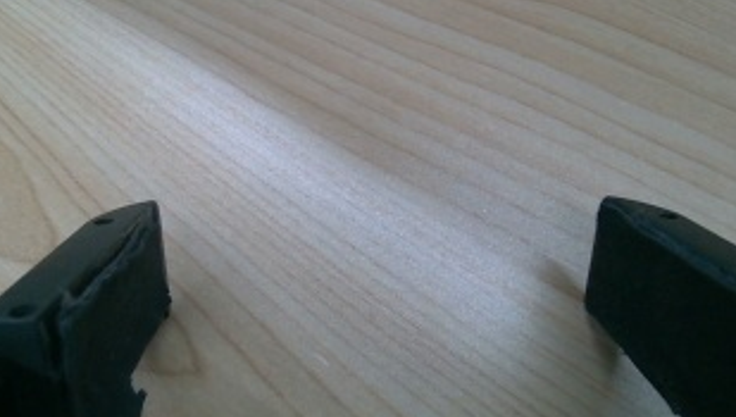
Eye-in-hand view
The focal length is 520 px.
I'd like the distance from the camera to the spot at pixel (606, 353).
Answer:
0.10 m from the camera.
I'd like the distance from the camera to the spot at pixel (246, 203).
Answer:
0.11 m from the camera.
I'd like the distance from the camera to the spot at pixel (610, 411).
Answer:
0.10 m from the camera.
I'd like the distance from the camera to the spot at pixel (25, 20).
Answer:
0.13 m from the camera.
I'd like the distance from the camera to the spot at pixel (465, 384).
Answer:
0.10 m from the camera.
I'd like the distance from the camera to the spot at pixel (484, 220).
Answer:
0.11 m from the camera.
